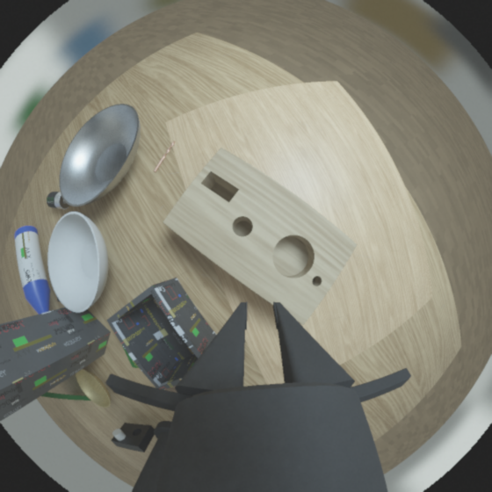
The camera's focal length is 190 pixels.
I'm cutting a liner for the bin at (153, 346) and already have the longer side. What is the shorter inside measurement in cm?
7.4
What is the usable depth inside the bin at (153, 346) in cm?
6.0
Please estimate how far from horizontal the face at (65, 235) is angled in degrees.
61
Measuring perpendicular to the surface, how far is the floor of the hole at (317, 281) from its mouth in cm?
2.2
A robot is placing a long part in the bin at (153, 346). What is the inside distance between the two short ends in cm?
9.4
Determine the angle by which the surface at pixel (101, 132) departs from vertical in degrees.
43
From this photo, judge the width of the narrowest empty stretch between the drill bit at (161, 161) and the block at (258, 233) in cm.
8.0
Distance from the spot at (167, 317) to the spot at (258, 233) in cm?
12.6
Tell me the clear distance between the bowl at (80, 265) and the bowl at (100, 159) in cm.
0.8
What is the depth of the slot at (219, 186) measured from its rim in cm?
3.5
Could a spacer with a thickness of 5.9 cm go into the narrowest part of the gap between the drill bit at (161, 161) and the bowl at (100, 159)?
nope
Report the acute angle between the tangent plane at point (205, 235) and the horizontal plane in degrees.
0
